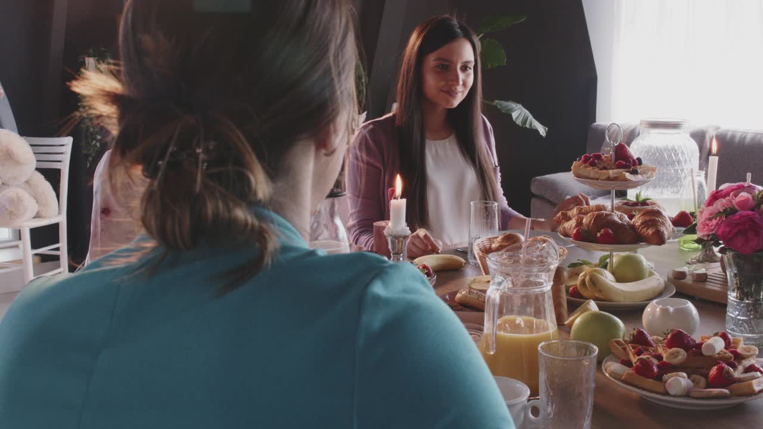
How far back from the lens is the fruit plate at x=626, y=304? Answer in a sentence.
Looking through the camera, the fruit plate at x=626, y=304 is about 7.0 feet away.
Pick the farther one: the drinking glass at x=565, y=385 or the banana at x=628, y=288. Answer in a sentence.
Of the drinking glass at x=565, y=385 and the banana at x=628, y=288, the more remote from the camera is the banana.
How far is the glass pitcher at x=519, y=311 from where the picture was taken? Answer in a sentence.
The picture puts the glass pitcher at x=519, y=311 at a depth of 5.9 feet.
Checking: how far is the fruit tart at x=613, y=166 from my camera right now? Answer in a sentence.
The fruit tart at x=613, y=166 has a depth from the camera of 8.9 feet.
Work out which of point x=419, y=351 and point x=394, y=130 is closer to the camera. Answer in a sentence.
Point x=419, y=351 and point x=394, y=130 differ in depth, and the closer of them is point x=419, y=351.
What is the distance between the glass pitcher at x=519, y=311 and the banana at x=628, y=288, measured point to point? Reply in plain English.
Straight-line distance, the glass pitcher at x=519, y=311 to the banana at x=628, y=288: 1.5 feet.
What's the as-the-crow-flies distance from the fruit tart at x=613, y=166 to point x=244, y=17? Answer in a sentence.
Point x=244, y=17 lies at a distance from the fruit tart at x=613, y=166 of about 5.2 feet.
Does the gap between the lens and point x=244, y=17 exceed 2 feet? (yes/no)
Yes
